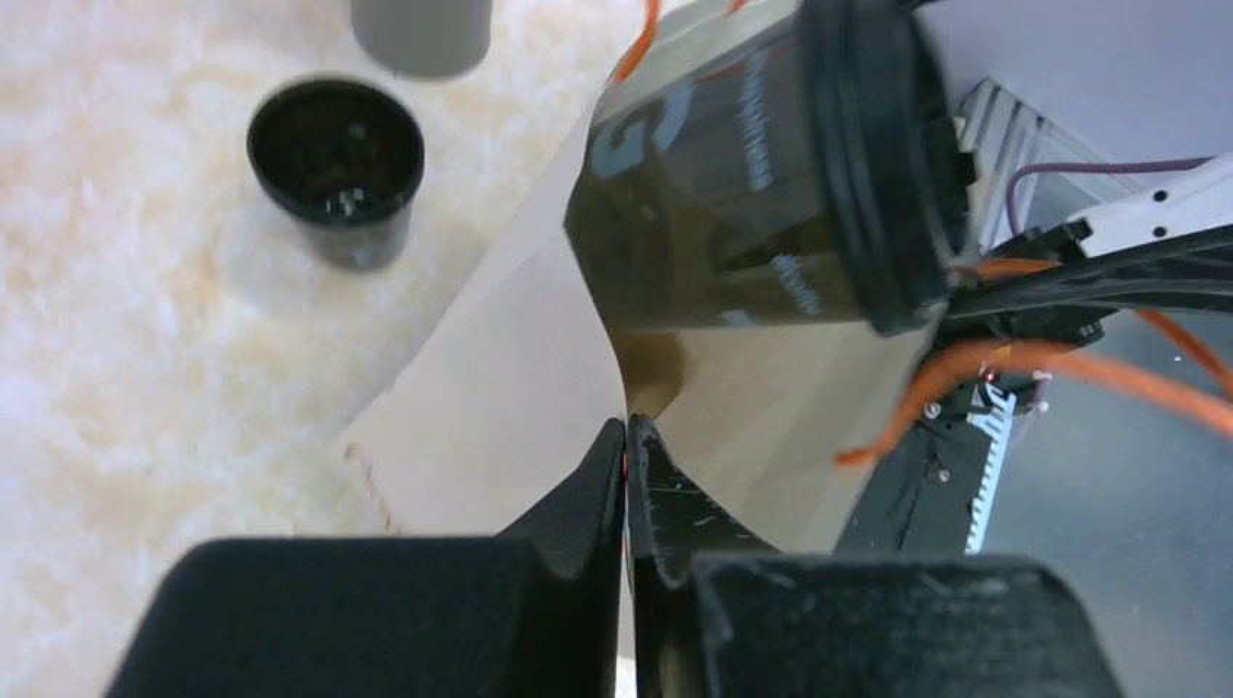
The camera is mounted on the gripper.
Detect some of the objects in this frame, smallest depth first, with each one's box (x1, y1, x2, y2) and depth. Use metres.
1. black cup: [566, 0, 974, 336], 0.125 m
2. black cup: [247, 79, 425, 269], 0.402 m

